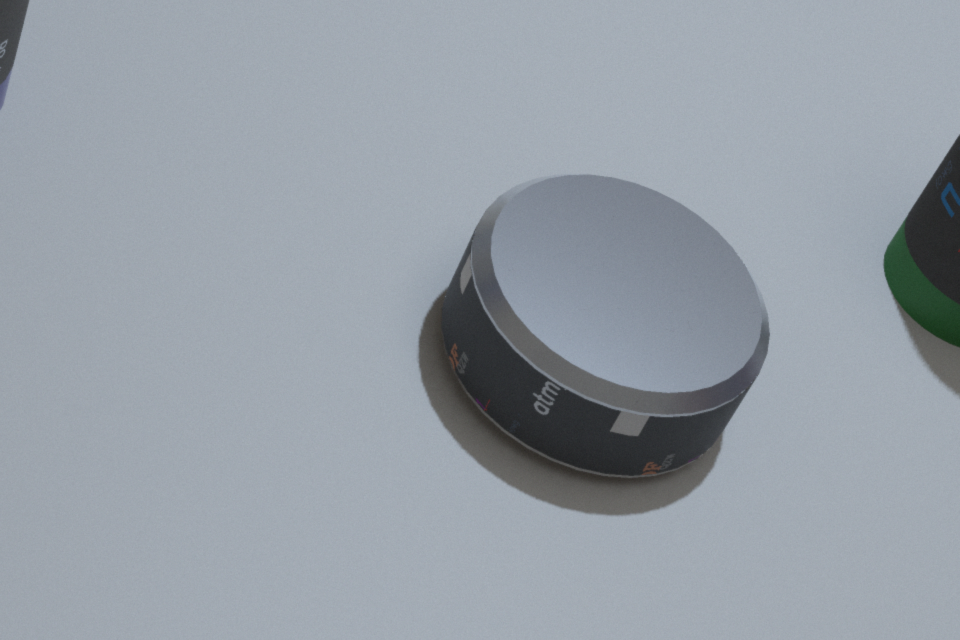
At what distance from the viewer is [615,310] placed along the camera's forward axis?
24.62 inches

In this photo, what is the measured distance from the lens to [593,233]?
2.108ft

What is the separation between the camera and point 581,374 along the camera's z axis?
60.7cm

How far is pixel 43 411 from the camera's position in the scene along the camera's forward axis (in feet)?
1.930

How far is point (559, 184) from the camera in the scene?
65.1 centimetres

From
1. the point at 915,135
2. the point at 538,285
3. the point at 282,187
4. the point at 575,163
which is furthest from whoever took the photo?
the point at 915,135

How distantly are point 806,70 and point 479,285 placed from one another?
0.676 ft

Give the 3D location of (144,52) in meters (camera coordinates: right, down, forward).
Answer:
(-0.096, -0.077, 0.685)

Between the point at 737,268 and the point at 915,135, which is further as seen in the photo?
the point at 915,135

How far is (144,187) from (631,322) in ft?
0.454

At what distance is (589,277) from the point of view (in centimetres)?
63.1

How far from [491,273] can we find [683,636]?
106 millimetres

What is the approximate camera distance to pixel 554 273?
0.627 m

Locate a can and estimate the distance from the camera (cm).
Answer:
(603, 325), 62.0 cm

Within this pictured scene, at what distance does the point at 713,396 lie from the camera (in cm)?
61.9

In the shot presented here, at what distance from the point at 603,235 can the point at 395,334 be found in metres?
0.062

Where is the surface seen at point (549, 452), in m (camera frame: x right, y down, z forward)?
(0.018, 0.035, 0.624)

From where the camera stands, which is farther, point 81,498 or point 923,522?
point 923,522
